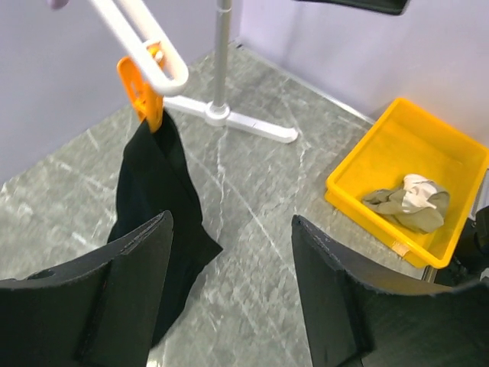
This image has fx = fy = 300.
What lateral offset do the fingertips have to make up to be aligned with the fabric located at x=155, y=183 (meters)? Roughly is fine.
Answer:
Left: 0.07 meters.
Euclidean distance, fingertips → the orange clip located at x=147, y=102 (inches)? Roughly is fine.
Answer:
4 inches.
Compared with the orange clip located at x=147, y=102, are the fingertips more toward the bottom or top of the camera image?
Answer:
Bottom.
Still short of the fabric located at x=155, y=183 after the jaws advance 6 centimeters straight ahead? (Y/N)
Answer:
Y.
